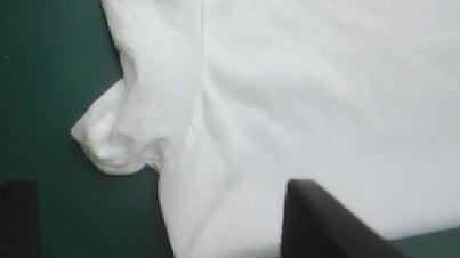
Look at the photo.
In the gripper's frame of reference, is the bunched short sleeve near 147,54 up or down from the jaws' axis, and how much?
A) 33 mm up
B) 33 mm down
B) 33 mm down
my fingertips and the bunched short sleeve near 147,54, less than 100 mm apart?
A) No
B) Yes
A) No
